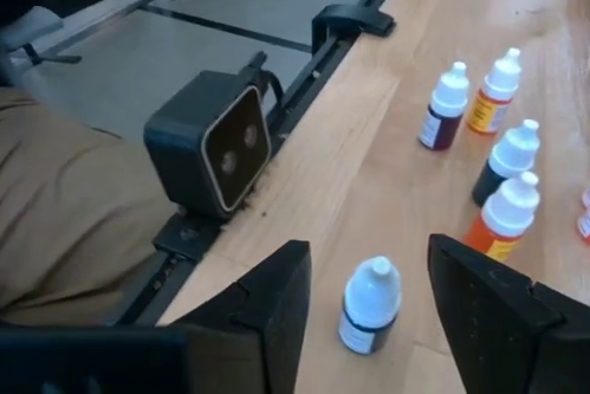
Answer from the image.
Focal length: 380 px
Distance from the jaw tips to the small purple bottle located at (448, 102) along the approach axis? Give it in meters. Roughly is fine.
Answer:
Around 0.10 meters.
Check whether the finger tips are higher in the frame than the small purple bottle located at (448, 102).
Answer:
No.
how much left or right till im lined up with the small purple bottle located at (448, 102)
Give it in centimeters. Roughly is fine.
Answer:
Right: 5 centimeters.
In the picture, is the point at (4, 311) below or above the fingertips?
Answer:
Below.
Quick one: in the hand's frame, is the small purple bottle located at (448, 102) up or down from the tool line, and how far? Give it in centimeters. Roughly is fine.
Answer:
Up: 3 centimeters.
